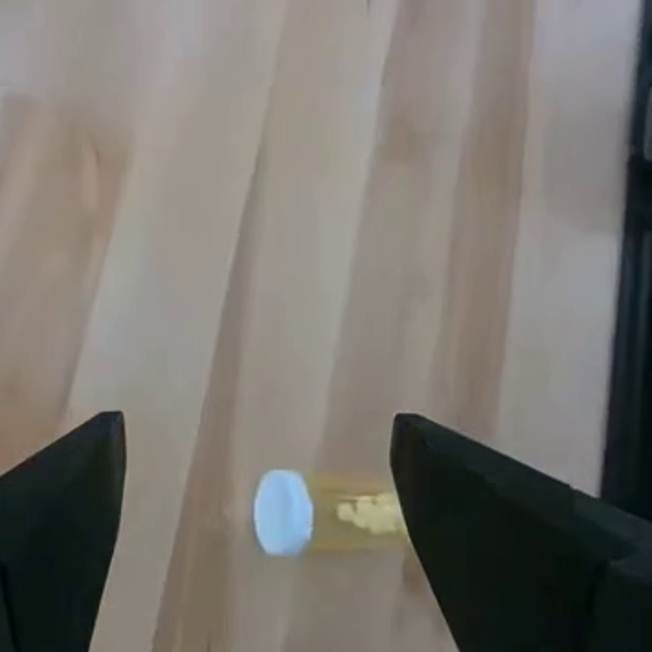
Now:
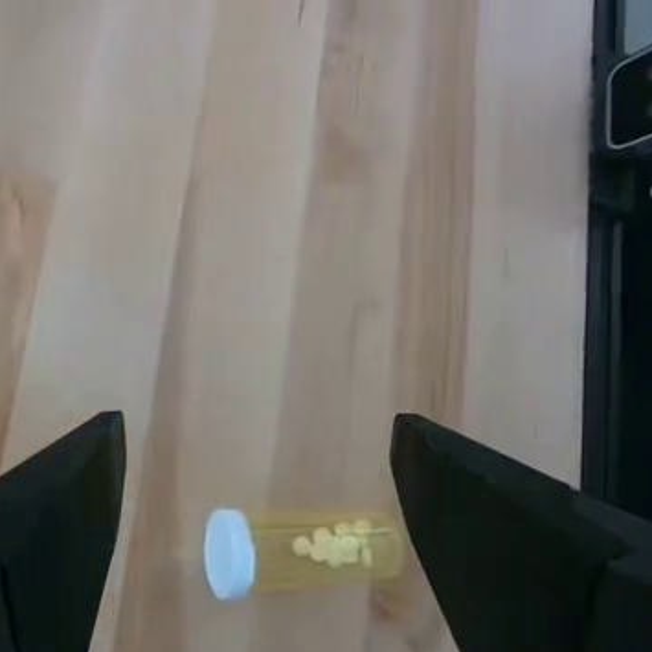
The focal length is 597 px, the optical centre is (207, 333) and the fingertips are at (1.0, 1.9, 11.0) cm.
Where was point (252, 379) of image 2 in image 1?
[307, 352]
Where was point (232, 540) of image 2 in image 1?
[288, 497]
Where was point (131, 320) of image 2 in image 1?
[195, 287]
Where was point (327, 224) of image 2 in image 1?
[386, 204]
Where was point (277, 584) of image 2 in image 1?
[324, 544]
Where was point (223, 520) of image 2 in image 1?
[279, 479]
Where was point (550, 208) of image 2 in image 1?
[589, 209]
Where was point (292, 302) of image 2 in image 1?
[349, 279]
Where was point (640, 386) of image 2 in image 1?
out of view
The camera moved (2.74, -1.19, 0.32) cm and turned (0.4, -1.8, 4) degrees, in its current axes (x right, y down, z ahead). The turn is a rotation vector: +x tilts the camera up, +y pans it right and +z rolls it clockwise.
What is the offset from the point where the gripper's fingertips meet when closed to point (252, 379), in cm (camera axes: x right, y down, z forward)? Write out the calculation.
In image 1: (307, 352)
Lens distortion: small
Without the rotation = (307, 352) rotated by (-0.4, 1.8, -4) degrees = (328, 349)
Disparity in x = 328 - 252 = 76 px
Pixels from centre = 328 - 207 = 121 px
Depth = (focal length * move right - pixels from centre * move ahead) / disparity = (597 * 2.74 - 121 * 0.32) / 76 = (1635.78 - 38.72) / 76 = 1597.06 / 76 = 21.0 cm
Right of the camera = (x - centre x) * depth / focal length = (252 - 207) * 21.0 / 597 = 1.6 cm
Down from the camera = (y - centre y) * depth / focal length = (379 - 333) * 21.0 / 597 = 1.6 cm
From the fingertips = (right, down, depth) - fingertips = (1.6, 1.6, 21.0) - (1.0, 1.9, 11.0) = (0.6, -0.3, 10.0) cm
Would closing now pinch that exact spot? no
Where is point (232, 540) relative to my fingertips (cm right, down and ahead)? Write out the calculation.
In image 1: (288, 497)
Lens distortion: small
Without the rotation = (288, 497) rotated by (-0.4, 1.8, -4) degrees = (319, 496)
Disparity in x = 319 - 232 = 87 px
Pixels from centre = 319 - 207 = 112 px
Depth = (focal length * move right - pixels from centre * move ahead) / disparity = (597 * 2.74 - 112 * 0.32) / 87 = (1635.78 - 35.84) / 87 = 1599.94 / 87 = 18.4 cm
Right of the camera = (x - centre x) * depth / focal length = (232 - 207) * 18.4 / 597 = 0.8 cm
Down from the camera = (y - centre y) * depth / focal length = (540 - 333) * 18.4 / 597 = 6.4 cm
From the fingertips = (right, down, depth) - fingertips = (0.8, 6.4, 18.4) - (1.0, 1.9, 11.0) = (-0.2, 4.5, 7.4) cm
Would closing now pinch that exact spot? no
